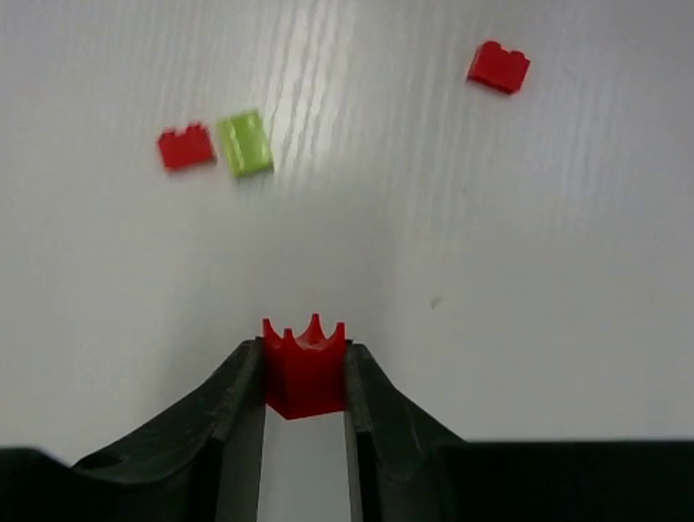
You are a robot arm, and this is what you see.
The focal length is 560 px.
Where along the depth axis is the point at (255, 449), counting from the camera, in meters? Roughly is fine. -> 0.12
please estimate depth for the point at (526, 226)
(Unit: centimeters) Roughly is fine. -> 18
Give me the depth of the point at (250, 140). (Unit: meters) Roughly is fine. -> 0.17
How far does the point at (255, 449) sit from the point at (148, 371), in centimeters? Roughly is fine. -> 7
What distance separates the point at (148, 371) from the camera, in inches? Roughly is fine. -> 7
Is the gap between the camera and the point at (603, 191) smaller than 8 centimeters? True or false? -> False.
